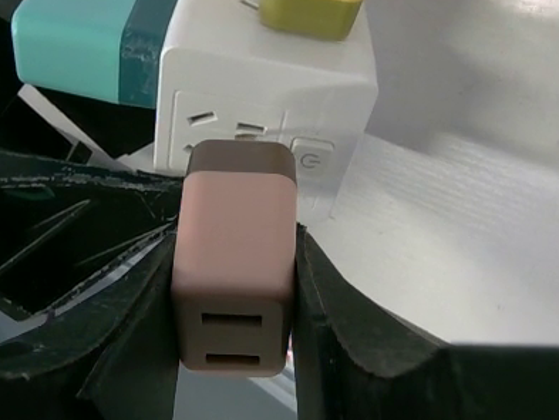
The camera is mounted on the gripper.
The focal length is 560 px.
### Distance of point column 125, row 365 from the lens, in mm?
92 millimeters.

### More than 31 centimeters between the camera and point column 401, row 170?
No.

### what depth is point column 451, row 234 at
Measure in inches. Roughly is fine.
8 inches.

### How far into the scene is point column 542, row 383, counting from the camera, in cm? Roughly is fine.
3 centimeters.

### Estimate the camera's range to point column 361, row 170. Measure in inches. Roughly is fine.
9 inches.

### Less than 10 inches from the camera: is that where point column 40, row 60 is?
Yes.

